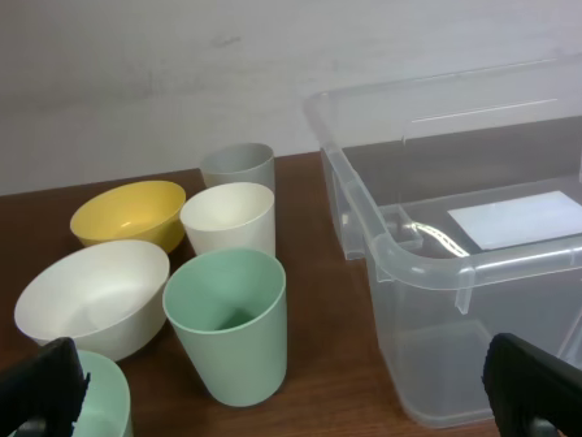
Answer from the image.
Q1. Suppose the right side of the image were blacked out. Would the part of the container at (542,150) be hidden?
A1. Yes

Q2. Which edge of the green cup at (225,294), right or left as the camera sees it, should a person grab to hold it at the end farthest from the gripper?
A2. Left

